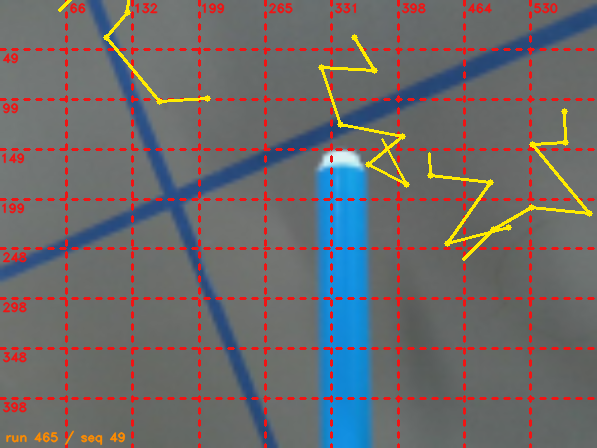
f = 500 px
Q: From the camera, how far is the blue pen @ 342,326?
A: 0.144 metres.
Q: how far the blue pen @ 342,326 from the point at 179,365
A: 0.234 metres.
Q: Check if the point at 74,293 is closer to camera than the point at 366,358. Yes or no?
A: No.
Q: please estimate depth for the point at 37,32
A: 0.342 metres.
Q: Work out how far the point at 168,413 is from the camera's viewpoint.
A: 0.354 metres.
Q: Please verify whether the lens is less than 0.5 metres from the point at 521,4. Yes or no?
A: Yes.
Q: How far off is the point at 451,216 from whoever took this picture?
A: 0.285 metres.
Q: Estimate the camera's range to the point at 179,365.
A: 0.346 metres.
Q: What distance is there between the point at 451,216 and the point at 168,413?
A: 0.238 metres.
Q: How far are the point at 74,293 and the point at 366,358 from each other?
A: 0.282 metres.
